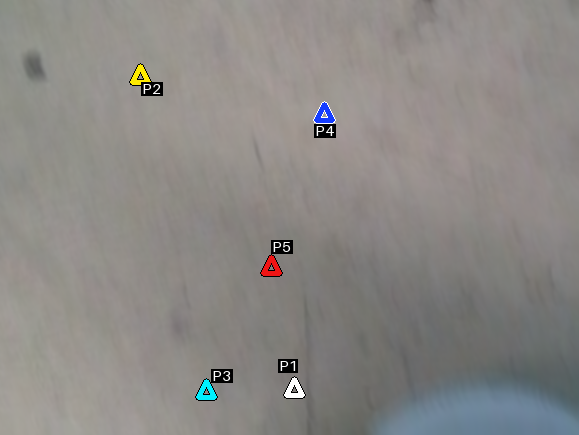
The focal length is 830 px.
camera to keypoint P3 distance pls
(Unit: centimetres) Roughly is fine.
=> The depth is 11 cm.
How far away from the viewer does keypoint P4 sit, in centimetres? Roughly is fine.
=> 11 cm.
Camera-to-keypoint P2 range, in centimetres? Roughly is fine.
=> It's about 12 cm away.
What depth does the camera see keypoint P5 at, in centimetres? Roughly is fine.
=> 11 cm.
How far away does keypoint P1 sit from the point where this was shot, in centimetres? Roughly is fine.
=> 11 cm, roughly.
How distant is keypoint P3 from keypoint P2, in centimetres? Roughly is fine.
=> Around 4 cm.
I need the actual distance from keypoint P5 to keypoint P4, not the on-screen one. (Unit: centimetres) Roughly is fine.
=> That's roughly 2 cm.
